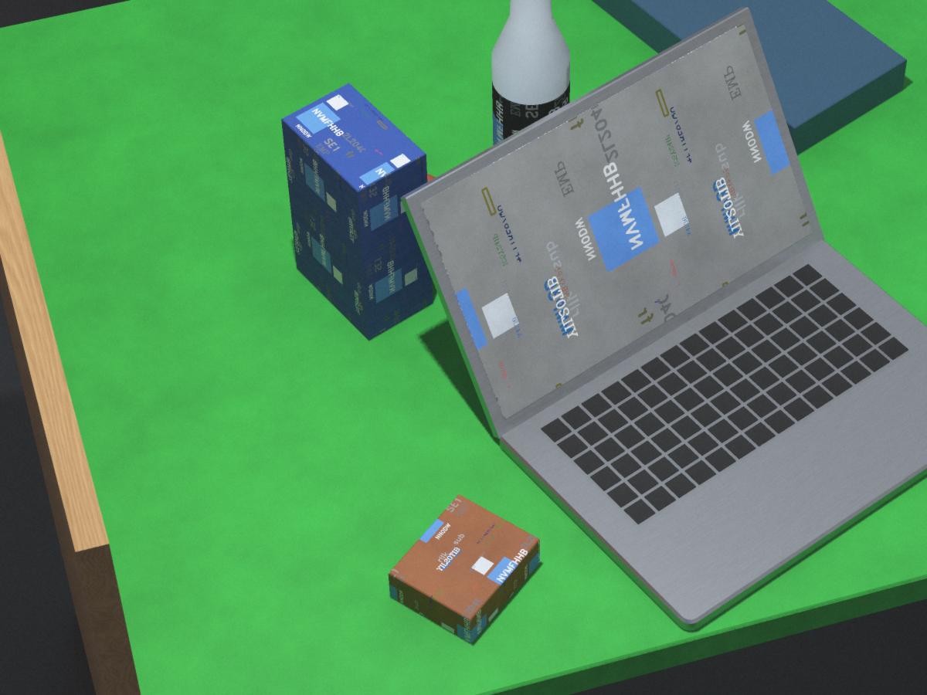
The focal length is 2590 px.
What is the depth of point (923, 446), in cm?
188.0
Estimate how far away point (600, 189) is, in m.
1.904
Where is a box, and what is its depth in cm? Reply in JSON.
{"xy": [464, 567], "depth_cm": 179.7}
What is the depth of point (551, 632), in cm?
179.5
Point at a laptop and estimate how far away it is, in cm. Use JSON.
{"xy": [677, 326], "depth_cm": 195.9}
